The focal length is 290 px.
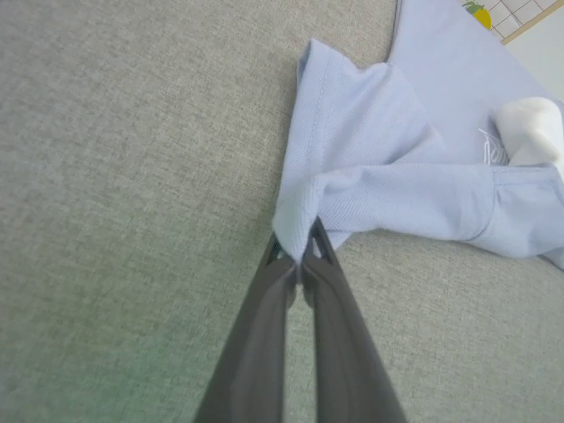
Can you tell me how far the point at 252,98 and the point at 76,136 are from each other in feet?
0.244

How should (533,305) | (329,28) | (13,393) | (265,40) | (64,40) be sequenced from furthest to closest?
(533,305) → (329,28) → (265,40) → (64,40) → (13,393)

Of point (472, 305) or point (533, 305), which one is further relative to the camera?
point (533, 305)

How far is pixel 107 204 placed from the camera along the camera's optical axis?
104 millimetres

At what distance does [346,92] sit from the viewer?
15.1 centimetres

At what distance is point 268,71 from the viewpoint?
14.8cm

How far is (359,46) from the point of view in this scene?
184 mm

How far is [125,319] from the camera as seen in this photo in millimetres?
101

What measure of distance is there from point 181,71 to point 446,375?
207mm

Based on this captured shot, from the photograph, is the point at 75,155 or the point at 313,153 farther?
the point at 313,153

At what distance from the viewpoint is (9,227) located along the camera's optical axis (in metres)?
0.091

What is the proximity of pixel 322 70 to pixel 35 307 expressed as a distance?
15.1 cm

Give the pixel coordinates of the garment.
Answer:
(382,176)

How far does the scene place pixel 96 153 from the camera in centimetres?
10.4

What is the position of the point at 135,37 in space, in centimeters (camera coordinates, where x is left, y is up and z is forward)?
(6.2, 7.4, 12.0)

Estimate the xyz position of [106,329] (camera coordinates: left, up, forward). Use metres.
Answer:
(0.059, -0.040, 0.099)

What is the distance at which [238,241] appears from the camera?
0.397 ft

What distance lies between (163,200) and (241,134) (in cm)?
4.5
